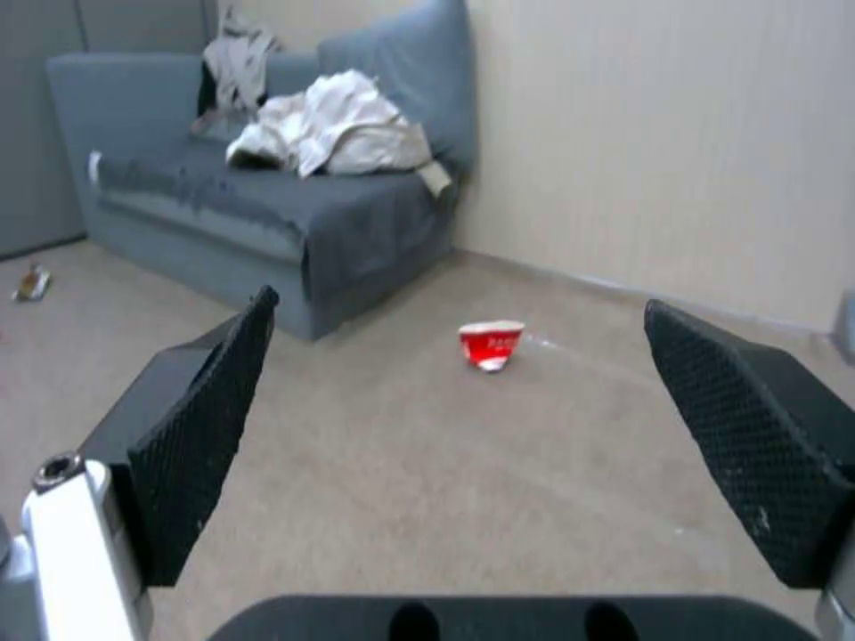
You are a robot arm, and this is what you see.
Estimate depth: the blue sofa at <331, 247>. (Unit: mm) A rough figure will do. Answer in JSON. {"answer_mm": 1085}
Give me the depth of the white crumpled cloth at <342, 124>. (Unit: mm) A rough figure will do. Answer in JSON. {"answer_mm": 1282}
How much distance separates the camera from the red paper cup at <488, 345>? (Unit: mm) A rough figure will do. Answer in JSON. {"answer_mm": 1050}
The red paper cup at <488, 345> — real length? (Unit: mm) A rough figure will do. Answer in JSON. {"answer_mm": 131}
